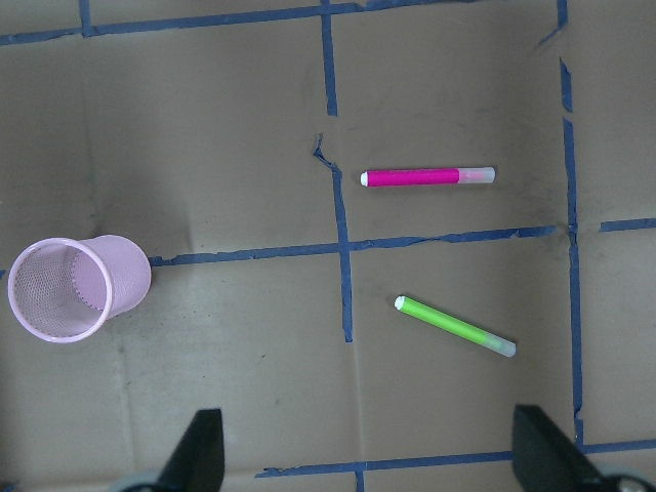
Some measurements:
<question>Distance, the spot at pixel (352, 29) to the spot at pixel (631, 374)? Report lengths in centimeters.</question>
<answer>Approximately 46.6 cm.</answer>
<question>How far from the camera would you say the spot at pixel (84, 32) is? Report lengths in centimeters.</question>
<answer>Roughly 47.7 cm.</answer>
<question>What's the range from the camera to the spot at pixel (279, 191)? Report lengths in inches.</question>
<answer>About 19.3 in from the camera.</answer>
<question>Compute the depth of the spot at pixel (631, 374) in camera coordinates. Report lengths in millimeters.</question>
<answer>Somewhere near 503 mm.</answer>
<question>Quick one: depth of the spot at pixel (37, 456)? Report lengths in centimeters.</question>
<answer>The spot at pixel (37, 456) sits about 51.3 cm away.</answer>
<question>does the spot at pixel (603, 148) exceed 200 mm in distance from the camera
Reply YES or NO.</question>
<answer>YES</answer>
